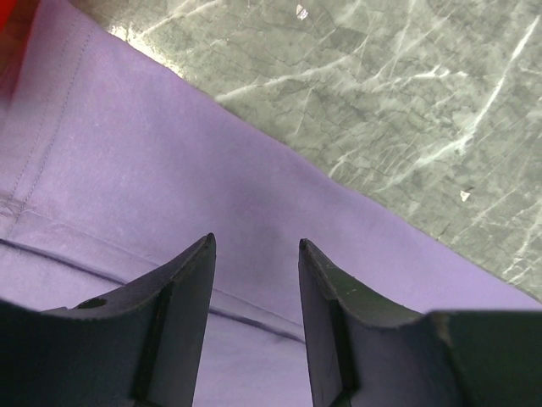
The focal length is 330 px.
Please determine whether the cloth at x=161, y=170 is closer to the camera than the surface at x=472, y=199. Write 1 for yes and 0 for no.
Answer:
1
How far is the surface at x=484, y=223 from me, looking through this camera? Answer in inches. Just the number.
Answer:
10.4
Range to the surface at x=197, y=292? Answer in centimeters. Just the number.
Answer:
11.4
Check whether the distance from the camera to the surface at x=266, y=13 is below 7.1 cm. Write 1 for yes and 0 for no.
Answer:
0
